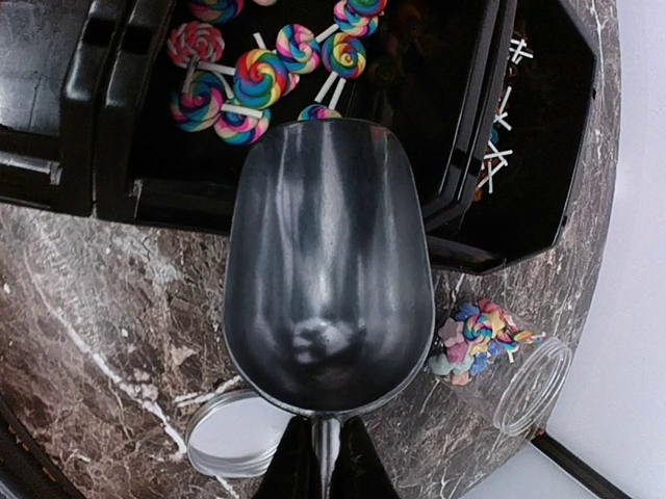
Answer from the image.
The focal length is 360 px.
> i need the depth for the surface at 97,353
Answer in centimeters. Answer in JSON.
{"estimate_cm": 16.7}
> Give me the range from the camera to the surface at 453,340. Answer in centimeters. Answer in JSON.
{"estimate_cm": 26.9}
> Depth reading at the surface at 541,394, in centimeters? Answer in JSON.
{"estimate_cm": 24.2}
> Which one is more in the foreground, the surface at 83,62 or the surface at 96,334? Answer in JSON.
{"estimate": "surface at 83,62"}
> Can you see whether the surface at 544,187 or the surface at 24,347 is farther from the camera? Answer in JSON.
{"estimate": "surface at 544,187"}
